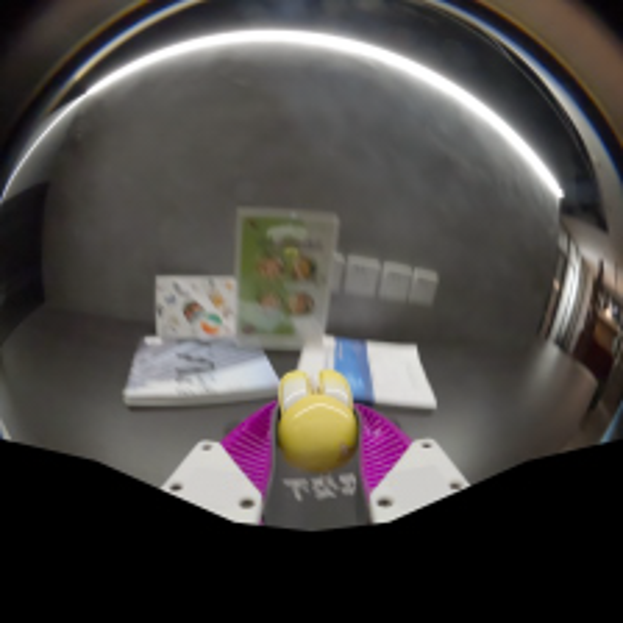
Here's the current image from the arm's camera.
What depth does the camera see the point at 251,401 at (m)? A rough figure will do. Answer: 0.41 m, roughly.
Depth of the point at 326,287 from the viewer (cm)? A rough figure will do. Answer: It's 55 cm away.
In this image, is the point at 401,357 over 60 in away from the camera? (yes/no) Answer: no
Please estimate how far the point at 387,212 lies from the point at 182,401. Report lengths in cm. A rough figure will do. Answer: It comes to 64 cm.
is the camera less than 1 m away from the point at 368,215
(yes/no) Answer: yes
